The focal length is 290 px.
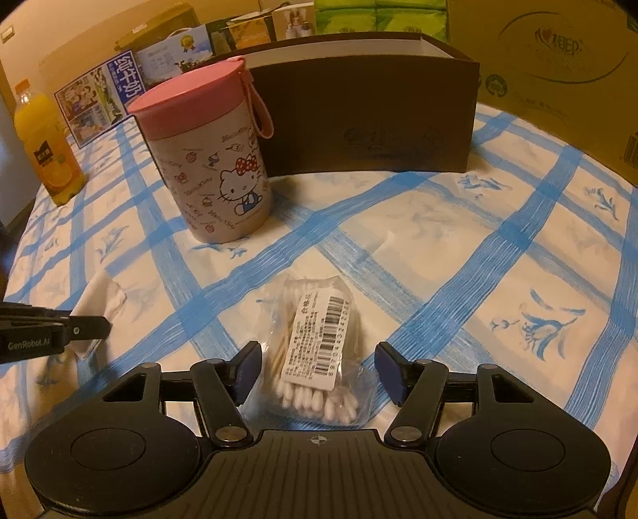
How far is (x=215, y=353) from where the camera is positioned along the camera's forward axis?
171mm

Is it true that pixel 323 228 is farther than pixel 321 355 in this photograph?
Yes

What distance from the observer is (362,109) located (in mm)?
218

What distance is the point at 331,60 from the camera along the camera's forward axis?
0.186m

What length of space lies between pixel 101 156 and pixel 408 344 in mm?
684

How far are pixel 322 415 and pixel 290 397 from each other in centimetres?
1.5

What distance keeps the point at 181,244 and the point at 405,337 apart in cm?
19.7

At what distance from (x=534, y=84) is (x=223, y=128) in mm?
413

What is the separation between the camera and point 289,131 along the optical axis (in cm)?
24.2

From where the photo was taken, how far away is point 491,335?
0.491 feet

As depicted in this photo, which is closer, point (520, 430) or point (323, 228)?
point (520, 430)

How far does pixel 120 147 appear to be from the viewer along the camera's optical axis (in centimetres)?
48.2

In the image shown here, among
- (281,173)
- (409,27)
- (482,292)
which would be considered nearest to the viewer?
(482,292)

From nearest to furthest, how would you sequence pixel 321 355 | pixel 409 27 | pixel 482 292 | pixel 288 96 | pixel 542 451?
pixel 542 451, pixel 321 355, pixel 482 292, pixel 288 96, pixel 409 27

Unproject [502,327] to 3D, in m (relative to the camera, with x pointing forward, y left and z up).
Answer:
(0.151, -0.111, -0.032)

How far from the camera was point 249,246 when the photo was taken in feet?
0.741

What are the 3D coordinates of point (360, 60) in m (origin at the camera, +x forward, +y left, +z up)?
(0.183, -0.033, 0.164)

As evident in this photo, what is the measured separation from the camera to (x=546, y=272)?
166 mm

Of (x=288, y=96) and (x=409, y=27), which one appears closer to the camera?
(x=288, y=96)

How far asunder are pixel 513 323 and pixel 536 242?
0.270 ft

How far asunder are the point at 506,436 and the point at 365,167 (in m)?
0.255

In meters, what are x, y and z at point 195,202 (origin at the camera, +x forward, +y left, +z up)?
(0.206, 0.090, 0.054)

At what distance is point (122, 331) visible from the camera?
0.626 feet
